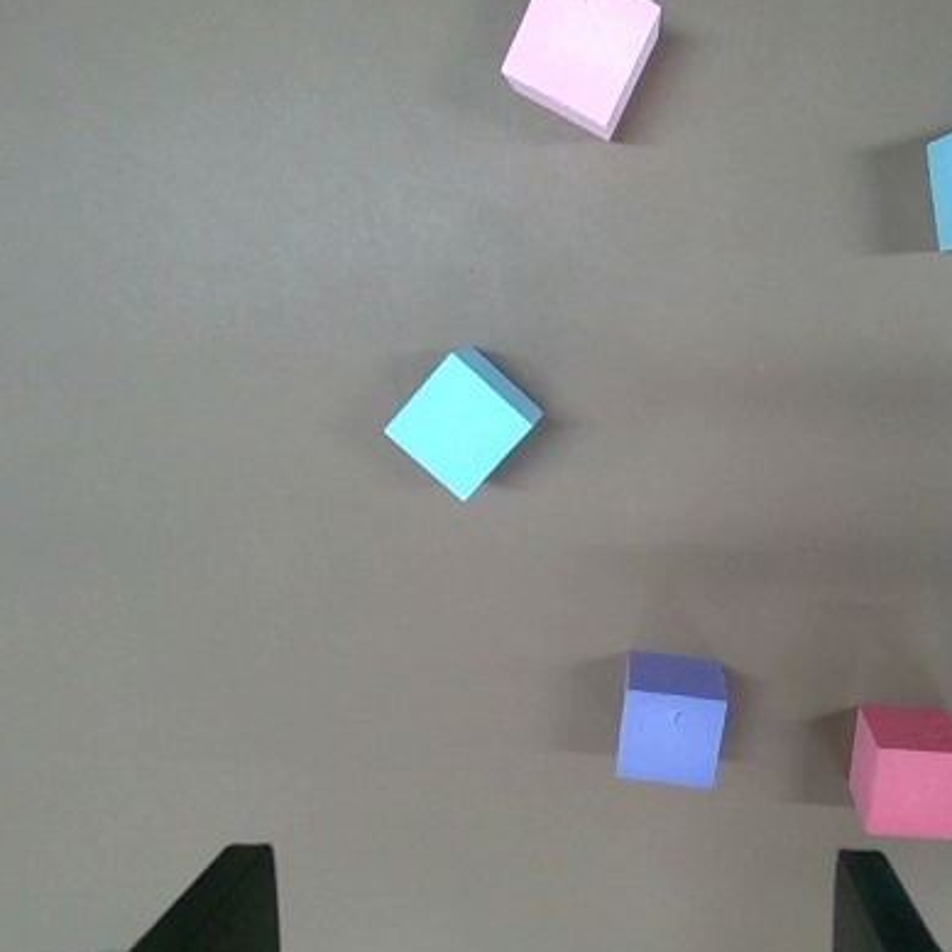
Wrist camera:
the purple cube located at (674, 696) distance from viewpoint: 22.4 inches
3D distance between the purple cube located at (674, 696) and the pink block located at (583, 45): 14.1 inches
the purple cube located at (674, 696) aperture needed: 2.4 inches
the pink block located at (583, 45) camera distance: 18.7 inches
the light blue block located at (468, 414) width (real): 2.7 inches
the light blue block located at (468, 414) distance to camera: 20.7 inches
